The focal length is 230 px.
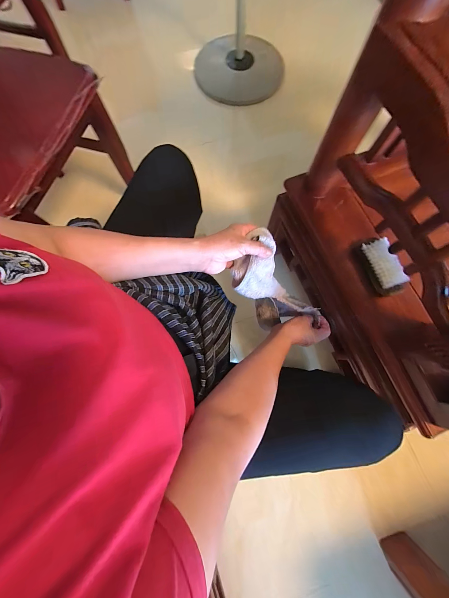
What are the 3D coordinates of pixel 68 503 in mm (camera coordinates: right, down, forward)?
(-74, 98, 108)

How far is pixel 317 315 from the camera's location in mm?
522

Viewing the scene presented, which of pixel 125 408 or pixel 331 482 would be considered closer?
pixel 125 408

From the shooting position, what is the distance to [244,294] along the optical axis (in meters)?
0.393

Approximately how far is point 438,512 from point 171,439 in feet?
3.406

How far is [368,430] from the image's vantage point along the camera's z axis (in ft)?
1.178

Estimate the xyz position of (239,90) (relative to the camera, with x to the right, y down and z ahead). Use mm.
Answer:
(81, -1139, 1240)

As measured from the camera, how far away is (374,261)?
0.464 m

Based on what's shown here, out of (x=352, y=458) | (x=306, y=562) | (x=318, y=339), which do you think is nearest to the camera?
(x=352, y=458)

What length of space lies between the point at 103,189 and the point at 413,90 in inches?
43.76

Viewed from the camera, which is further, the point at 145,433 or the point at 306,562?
the point at 306,562

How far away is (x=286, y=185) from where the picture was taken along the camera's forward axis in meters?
0.566

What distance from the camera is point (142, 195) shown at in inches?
20.33

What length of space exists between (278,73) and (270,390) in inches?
61.20

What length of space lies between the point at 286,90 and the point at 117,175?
963 mm

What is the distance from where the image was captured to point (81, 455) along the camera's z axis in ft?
0.400

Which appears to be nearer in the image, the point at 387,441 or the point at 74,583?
the point at 74,583

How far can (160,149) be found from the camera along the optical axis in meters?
0.440

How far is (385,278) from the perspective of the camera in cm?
45.5

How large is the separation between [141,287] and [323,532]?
1.003m

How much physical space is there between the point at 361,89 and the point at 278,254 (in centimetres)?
53.8

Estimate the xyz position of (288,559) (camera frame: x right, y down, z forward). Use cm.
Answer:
(20.3, 82.7, 72.1)

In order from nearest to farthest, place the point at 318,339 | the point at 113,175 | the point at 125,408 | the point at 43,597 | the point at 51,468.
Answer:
the point at 43,597 → the point at 51,468 → the point at 125,408 → the point at 318,339 → the point at 113,175
